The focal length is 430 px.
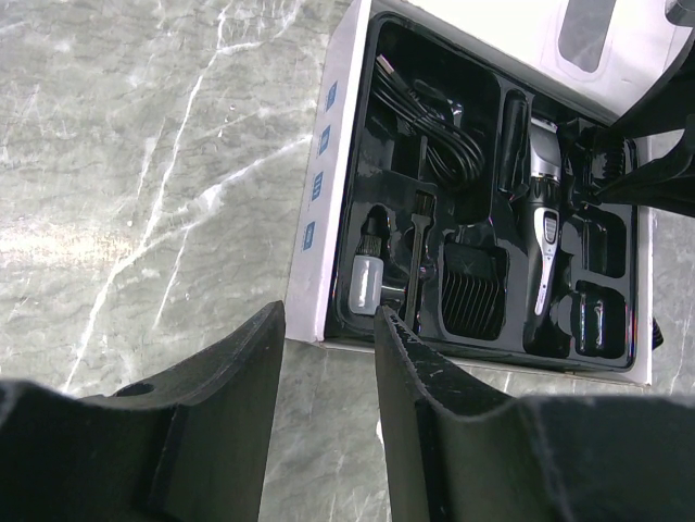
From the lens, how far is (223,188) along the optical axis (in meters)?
0.256

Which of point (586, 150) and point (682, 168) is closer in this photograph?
point (682, 168)

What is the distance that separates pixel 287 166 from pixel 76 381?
169mm

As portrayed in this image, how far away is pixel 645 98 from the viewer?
0.952ft

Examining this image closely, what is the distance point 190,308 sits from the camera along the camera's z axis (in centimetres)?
24.1

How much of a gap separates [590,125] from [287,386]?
301 millimetres

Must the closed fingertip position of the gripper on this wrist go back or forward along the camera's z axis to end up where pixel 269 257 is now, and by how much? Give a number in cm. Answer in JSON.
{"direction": "forward", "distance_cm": 11.4}

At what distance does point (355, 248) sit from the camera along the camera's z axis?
0.752ft

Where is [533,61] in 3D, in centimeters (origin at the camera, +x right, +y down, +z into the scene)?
(13.1, -14.1, 29.5)

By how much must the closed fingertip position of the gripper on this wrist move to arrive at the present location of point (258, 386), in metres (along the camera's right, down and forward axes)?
(-0.016, 0.013, -0.042)

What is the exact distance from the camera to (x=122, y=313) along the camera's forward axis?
0.226m

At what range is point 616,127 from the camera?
322mm

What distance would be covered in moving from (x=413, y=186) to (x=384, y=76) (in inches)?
3.12

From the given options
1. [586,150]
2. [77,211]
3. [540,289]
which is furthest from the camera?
[586,150]

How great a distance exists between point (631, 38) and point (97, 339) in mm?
428

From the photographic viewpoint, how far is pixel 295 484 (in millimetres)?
256

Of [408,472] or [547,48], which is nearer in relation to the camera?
[408,472]

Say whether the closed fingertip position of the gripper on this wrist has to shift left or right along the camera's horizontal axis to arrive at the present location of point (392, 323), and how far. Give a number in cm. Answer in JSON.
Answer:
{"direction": "right", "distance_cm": 1.9}

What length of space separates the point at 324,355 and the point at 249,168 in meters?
0.127

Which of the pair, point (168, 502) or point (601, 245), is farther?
point (601, 245)

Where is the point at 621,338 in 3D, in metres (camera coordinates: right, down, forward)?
(0.211, 0.057, 0.321)

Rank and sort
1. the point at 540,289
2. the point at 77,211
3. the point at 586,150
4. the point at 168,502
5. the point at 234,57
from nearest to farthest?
1. the point at 168,502
2. the point at 77,211
3. the point at 234,57
4. the point at 540,289
5. the point at 586,150

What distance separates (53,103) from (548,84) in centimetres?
31.7

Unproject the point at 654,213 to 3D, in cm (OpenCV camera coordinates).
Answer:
(32.6, -5.3, 44.4)

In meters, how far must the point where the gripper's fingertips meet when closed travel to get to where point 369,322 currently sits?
0.083

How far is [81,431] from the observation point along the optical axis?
42 millimetres

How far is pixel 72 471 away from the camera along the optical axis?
1.63 inches
